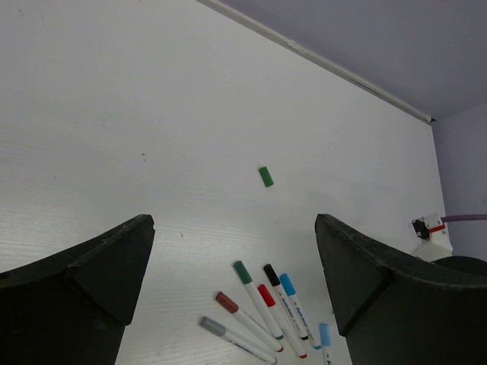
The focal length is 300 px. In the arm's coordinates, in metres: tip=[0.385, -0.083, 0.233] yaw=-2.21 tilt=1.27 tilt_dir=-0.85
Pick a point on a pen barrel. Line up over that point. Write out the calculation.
Pen barrel: at (240, 315)
Spot straight below the gripper: (131, 254)
Gap right in the picture ≈ 0.140 m
Gap up in the picture ≈ -0.071 m
Picture right, in the arm's axes = (cos(yaw), sin(yaw)) = (cos(-2.21), sin(-2.21)) = (-0.597, -0.803)
Picture up, in the arm's axes = (-sin(yaw), cos(yaw)) = (0.803, -0.597)
Move = gap right × picture right + gap up × picture up = 0.140 × (-0.597, -0.803) + (-0.071) × (0.803, -0.597) = (-0.141, -0.070) m
Target = tip + move = (0.385, -0.083) + (-0.141, -0.070) = (0.244, -0.153) m
Length of the move = √((-0.141)² + (-0.070)²) = 0.157 m
Lined up to begin with (within 0.02 m)? 0.157 ≥ 0.02, so no
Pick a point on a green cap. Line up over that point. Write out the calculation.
Green cap: at (244, 275)
Spot straight below the gripper: (131, 254)
Gap right in the picture ≈ 0.145 m
Gap up in the picture ≈ -0.022 m
Picture right, in the arm's axes = (cos(yaw), sin(yaw)) = (cos(-2.21), sin(-2.21)) = (-0.597, -0.803)
Picture up, in the arm's axes = (-sin(yaw), cos(yaw)) = (0.803, -0.597)
Move = gap right × picture right + gap up × picture up = 0.145 × (-0.597, -0.803) + (-0.022) × (0.803, -0.597) = (-0.104, -0.103) m
Target = tip + move = (0.385, -0.083) + (-0.104, -0.103) = (0.281, -0.186) m
Length of the move = √((-0.104)² + (-0.103)²) = 0.146 m
Lined up to begin with (within 0.02 m)? 0.146 ≥ 0.02, so no
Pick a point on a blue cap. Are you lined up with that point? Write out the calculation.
Blue cap: at (286, 283)
Spot straight below the gripper: (131, 254)
Gap right in the picture ≈ 0.217 m
Gap up in the picture ≈ -0.033 m
Picture right, in the arm's axes = (cos(yaw), sin(yaw)) = (cos(-2.21), sin(-2.21)) = (-0.597, -0.803)
Picture up, in the arm's axes = (-sin(yaw), cos(yaw)) = (0.803, -0.597)
Move = gap right × picture right + gap up × picture up = 0.217 × (-0.597, -0.803) + (-0.033) × (0.803, -0.597) = (-0.156, -0.155) m
Target = tip + move = (0.385, -0.083) + (-0.156, -0.155) = (0.229, -0.238) m
Length of the move = √((-0.156)² + (-0.155)²) = 0.220 m
Lined up (within 0.02 m)? 0.220 ≥ 0.02, so no
